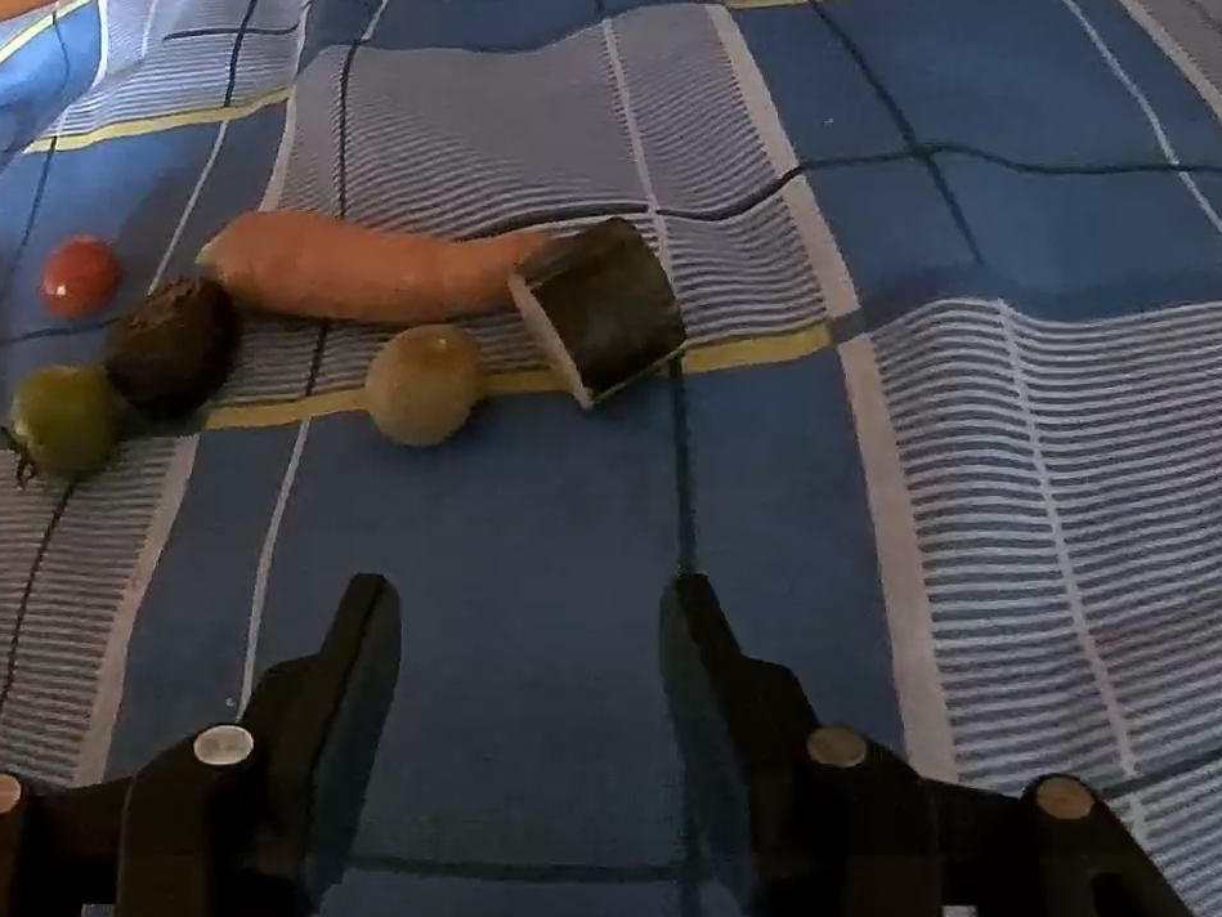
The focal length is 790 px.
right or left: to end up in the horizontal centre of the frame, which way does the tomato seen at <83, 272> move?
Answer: Right
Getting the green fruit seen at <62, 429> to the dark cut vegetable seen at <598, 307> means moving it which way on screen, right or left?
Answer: Right
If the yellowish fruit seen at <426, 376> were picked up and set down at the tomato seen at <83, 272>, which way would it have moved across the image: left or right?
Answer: Left
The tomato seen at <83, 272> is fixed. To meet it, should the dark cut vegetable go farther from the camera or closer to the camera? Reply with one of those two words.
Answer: Farther
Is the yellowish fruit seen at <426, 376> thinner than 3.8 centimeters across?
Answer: Yes
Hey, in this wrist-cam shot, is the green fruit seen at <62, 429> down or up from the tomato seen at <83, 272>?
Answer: Down
